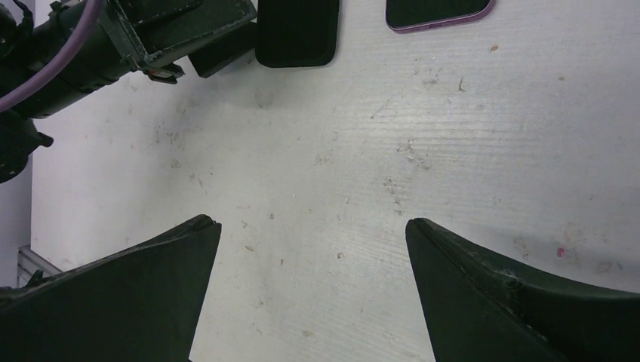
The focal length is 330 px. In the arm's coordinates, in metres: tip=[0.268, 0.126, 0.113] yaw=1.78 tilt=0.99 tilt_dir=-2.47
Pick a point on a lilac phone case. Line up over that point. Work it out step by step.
Lilac phone case: at (474, 16)
Spot straight below the gripper: (397, 202)
Error right in the image: about 0.052 m
Error up in the image: about 0.123 m
Image right, in the arm's axes = (cos(yaw), sin(yaw)) = (cos(1.78), sin(1.78)) = (-0.208, 0.978)
Image up, in the arm's axes = (-sin(yaw), cos(yaw)) = (-0.978, -0.208)
Move = error right * image right + error up * image up = 0.052 * (-0.208, 0.978) + 0.123 * (-0.978, -0.208) = (-0.131, 0.025) m
New position = tip + move = (0.268, 0.126) + (-0.131, 0.025) = (0.137, 0.151) m
Distance to move = sqrt((-0.131)^2 + 0.025^2) = 0.133 m
Already lined up (within 0.02 m)? 0.133 >= 0.02, so no
